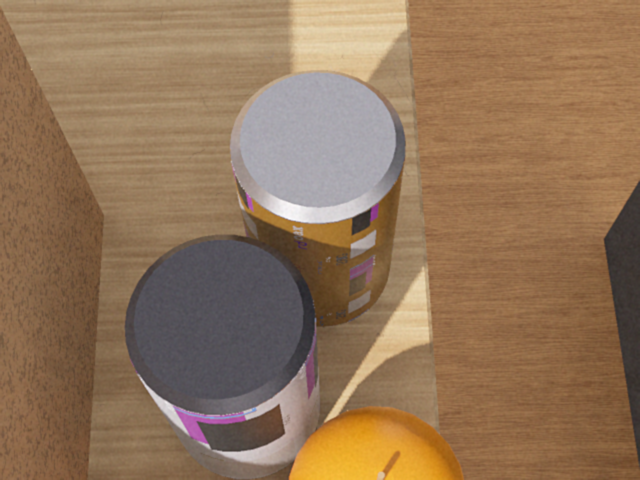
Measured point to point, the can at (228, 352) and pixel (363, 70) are 23.7 cm apart.
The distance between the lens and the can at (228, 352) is 32.6 cm.
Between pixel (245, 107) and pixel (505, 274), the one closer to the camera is pixel (245, 107).
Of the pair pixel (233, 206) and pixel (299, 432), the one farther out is pixel (233, 206).
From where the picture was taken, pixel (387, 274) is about 45.0 cm away.
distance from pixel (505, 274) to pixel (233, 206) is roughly 83.3 cm
